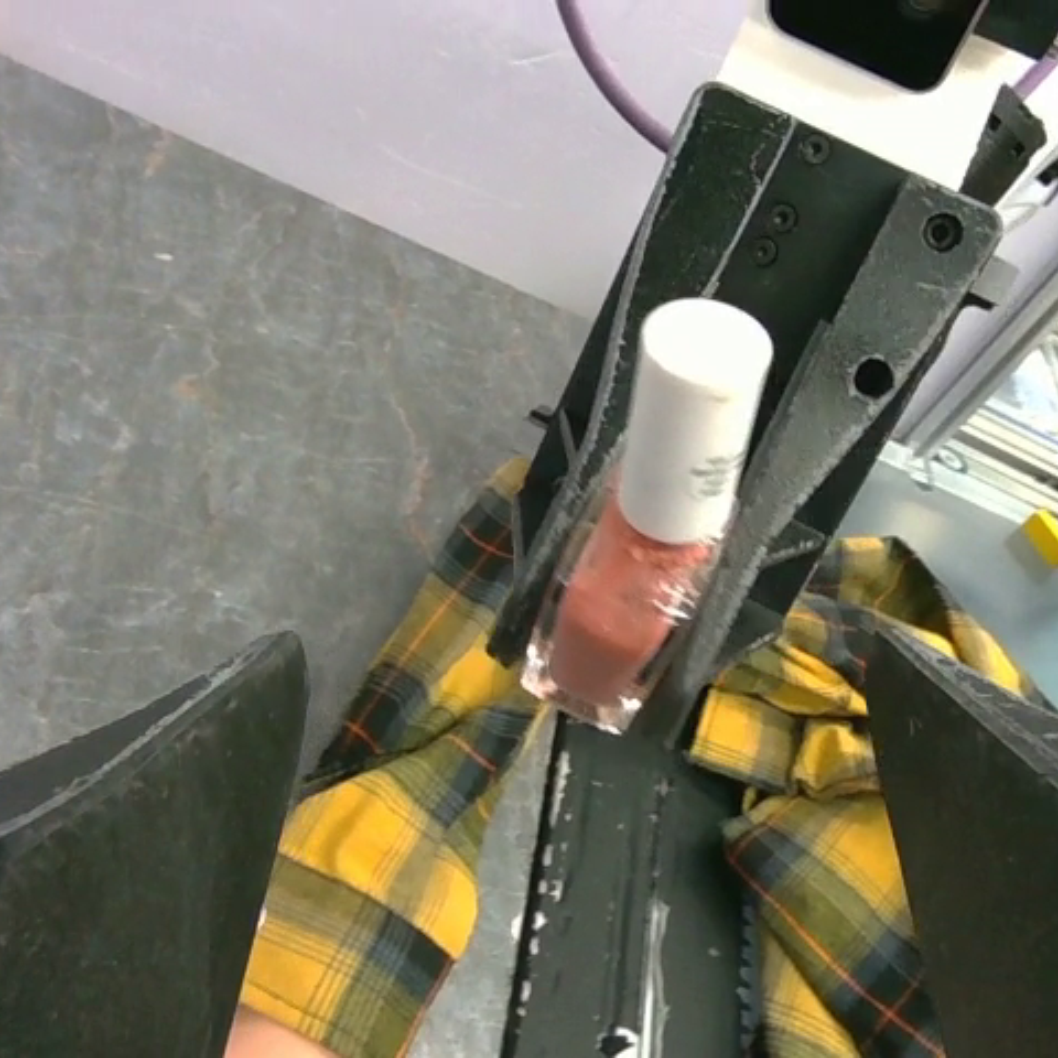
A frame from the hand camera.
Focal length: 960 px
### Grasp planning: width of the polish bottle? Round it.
2 cm

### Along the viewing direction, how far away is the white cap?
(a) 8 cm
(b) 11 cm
(b)

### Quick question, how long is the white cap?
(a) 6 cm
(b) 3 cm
(b)

